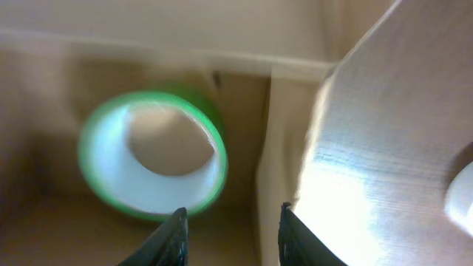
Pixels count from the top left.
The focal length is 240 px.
the green tape roll depth: 18 centimeters.
the green tape roll horizontal side vs hand: Left.
